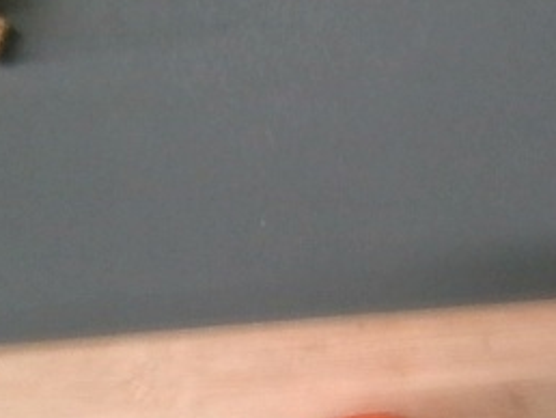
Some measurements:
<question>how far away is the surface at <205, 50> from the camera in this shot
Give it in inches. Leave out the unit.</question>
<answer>15.8</answer>
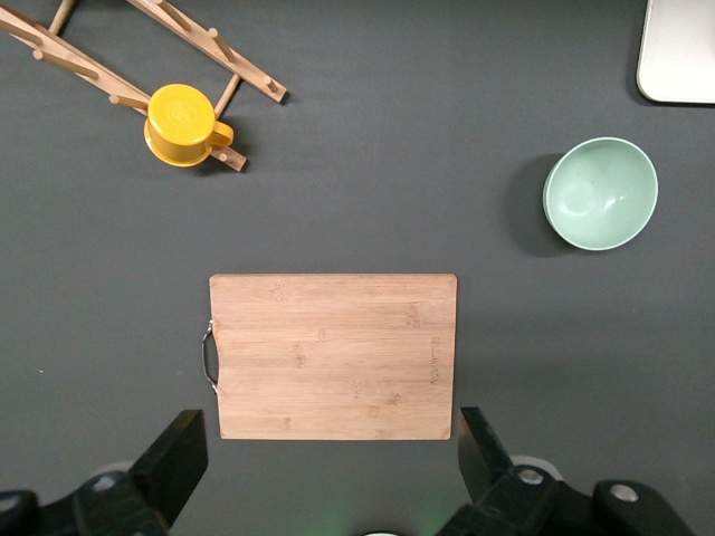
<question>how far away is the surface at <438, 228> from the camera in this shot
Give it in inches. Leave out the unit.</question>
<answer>22.8</answer>
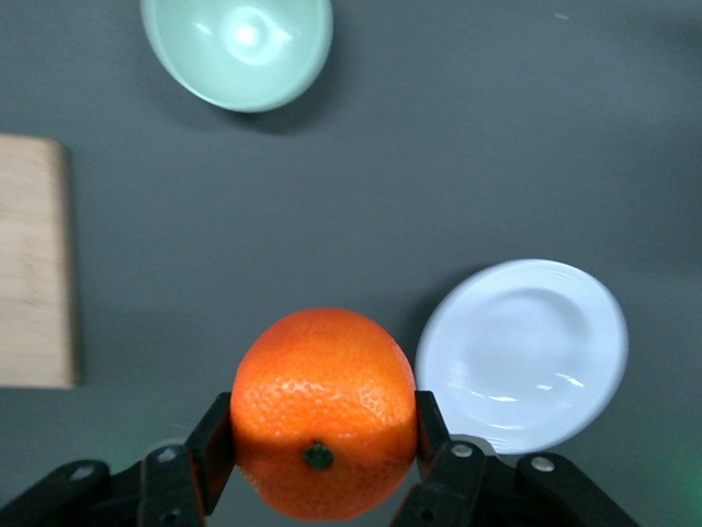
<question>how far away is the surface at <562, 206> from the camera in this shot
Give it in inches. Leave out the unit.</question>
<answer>17.0</answer>
